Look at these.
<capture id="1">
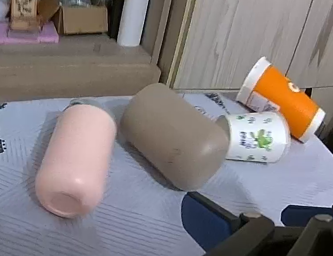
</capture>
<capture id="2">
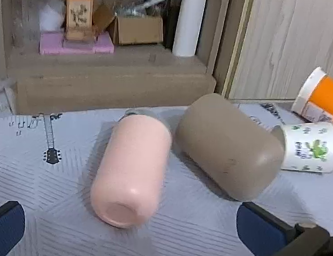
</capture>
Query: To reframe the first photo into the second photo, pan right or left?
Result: left
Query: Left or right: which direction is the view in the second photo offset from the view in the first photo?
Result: left
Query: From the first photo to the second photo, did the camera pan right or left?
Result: left
